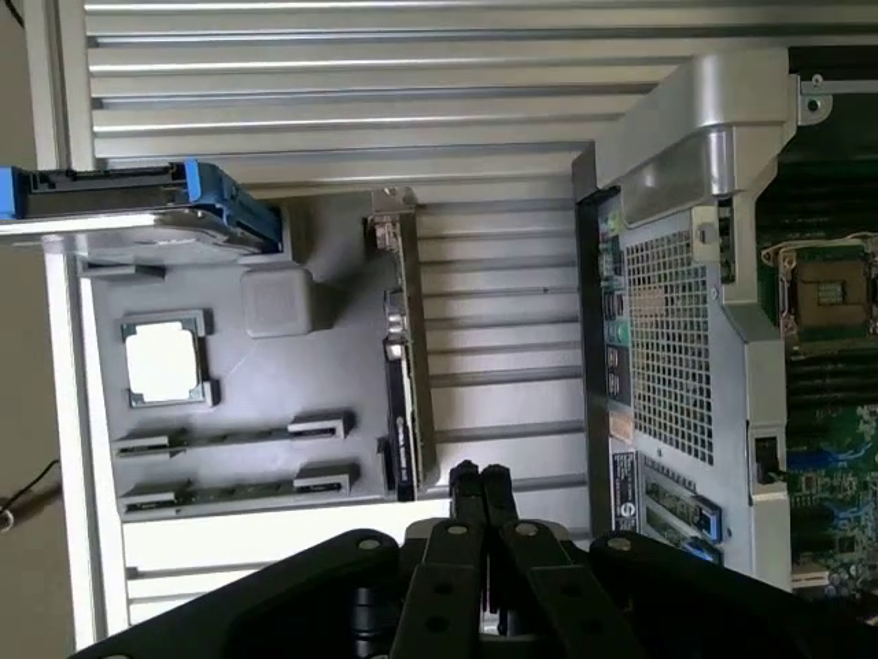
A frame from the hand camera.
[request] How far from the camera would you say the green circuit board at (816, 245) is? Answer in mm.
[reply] Roughly 375 mm.
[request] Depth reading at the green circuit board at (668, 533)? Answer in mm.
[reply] Roughly 323 mm.
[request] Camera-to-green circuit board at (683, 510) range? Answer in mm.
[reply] Roughly 284 mm.
